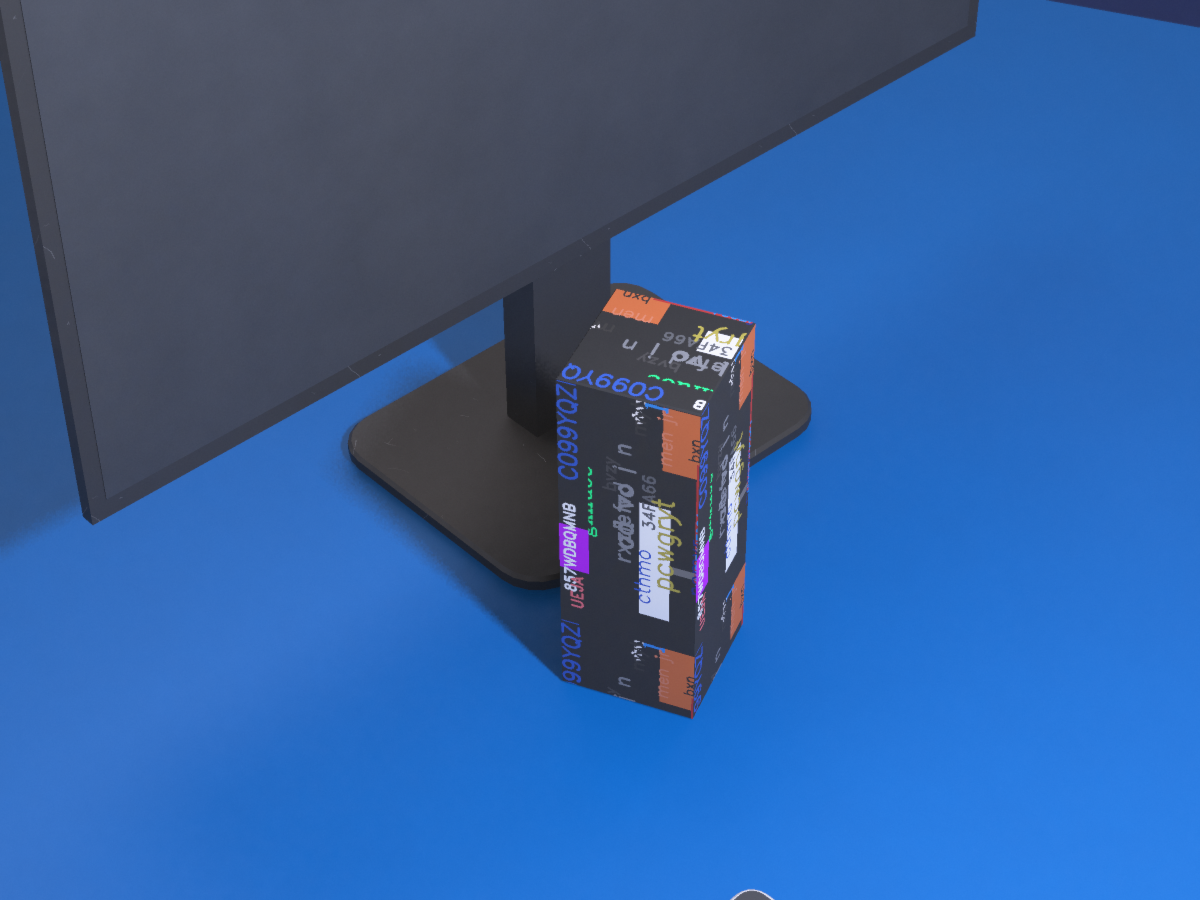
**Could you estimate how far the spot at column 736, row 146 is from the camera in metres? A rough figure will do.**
Approximately 1.4 m

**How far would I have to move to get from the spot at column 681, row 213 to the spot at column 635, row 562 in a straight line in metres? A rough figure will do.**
Approximately 0.4 m

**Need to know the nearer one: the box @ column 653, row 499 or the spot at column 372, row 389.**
The box @ column 653, row 499

